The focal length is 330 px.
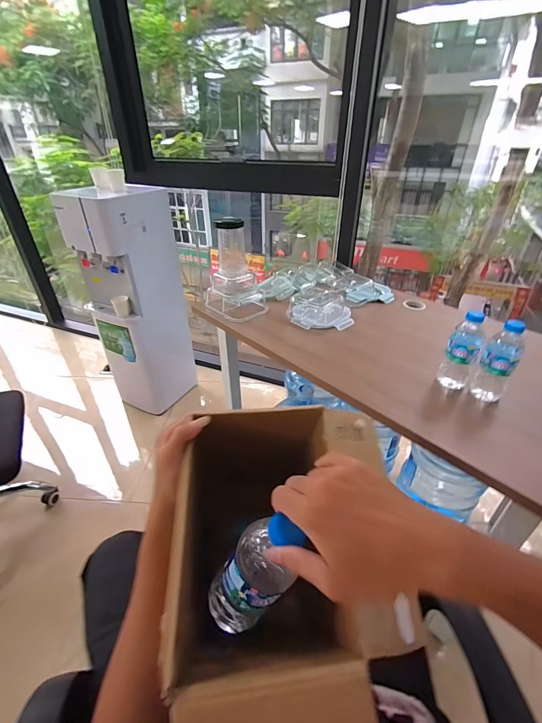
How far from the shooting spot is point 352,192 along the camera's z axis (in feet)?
3.946

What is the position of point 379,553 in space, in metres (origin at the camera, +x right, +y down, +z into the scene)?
(0.073, 0.129, 0.223)

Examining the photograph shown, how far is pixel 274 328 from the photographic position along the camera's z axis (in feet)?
3.121

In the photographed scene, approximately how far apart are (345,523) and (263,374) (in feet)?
3.641

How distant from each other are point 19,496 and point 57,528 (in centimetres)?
17.9

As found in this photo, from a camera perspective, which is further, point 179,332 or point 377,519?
point 179,332

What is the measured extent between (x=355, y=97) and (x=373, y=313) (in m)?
0.670

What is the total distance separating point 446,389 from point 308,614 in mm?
502

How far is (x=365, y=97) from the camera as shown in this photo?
103.7 centimetres

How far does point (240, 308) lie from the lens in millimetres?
1015

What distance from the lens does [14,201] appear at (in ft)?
5.978

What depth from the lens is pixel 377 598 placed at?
0.219 metres

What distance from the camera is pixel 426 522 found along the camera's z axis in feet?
0.738

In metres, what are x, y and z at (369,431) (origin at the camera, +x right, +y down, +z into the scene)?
(0.128, 0.092, 0.432)

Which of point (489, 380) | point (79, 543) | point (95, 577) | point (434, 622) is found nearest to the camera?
point (434, 622)

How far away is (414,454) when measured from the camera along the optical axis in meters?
1.109

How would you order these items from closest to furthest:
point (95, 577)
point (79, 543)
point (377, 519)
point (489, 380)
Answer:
1. point (377, 519)
2. point (95, 577)
3. point (489, 380)
4. point (79, 543)

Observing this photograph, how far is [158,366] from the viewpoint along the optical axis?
163.3 cm

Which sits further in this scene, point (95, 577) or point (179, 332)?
point (179, 332)

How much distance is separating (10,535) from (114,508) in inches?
12.45

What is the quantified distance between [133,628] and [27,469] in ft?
3.985

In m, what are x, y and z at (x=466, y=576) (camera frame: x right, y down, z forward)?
(0.122, 0.135, 0.207)

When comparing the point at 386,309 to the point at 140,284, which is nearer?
the point at 386,309
